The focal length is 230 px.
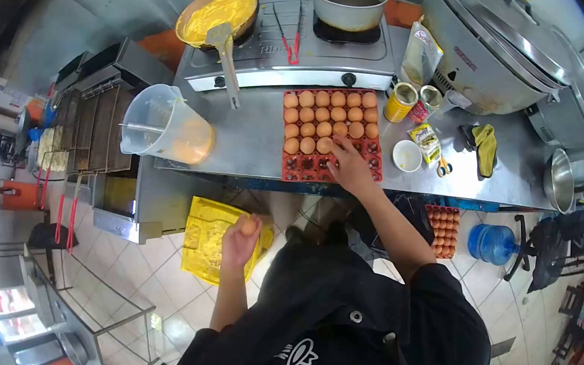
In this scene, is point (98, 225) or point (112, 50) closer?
point (112, 50)

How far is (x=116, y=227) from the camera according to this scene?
2.497ft

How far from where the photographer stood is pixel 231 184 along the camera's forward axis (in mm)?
1555

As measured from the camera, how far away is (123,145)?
0.52 metres

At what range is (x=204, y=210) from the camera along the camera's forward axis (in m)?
1.04

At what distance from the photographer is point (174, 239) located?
1.62 metres

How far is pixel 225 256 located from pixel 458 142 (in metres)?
0.82

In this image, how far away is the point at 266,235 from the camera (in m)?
1.48

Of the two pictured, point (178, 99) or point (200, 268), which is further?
point (200, 268)

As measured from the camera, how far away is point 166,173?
0.89 meters

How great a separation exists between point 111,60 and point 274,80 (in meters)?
0.61

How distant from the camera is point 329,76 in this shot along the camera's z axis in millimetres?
618

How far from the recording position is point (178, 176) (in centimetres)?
97.2

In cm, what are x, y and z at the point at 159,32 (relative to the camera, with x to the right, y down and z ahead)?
(-67.0, -78.5, 83.5)

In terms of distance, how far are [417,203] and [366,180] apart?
528 millimetres

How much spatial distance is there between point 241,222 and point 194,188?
25.93 inches

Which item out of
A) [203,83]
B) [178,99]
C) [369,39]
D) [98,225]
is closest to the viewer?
[178,99]

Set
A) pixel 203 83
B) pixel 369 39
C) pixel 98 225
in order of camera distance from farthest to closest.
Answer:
pixel 98 225 → pixel 203 83 → pixel 369 39

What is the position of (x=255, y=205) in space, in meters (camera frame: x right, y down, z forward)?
(-0.238, 0.148, 1.465)

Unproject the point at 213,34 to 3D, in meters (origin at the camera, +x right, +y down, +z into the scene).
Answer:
(-0.221, -0.432, 0.528)

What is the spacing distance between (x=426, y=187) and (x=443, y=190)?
0.234 feet

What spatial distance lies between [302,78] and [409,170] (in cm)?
42.5
